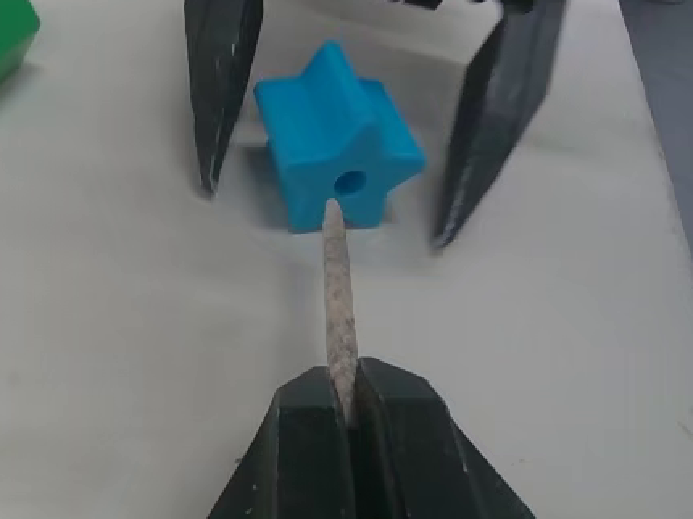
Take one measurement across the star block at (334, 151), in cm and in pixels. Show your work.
Physical size ≈ 4.0 cm
Edge pixels: (290, 76), (378, 225)
Apparent size = √((378 - 290)² + (225 - 76)²) = 173 px
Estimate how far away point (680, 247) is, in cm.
17.3
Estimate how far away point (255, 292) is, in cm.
14.1
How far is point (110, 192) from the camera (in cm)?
15.2
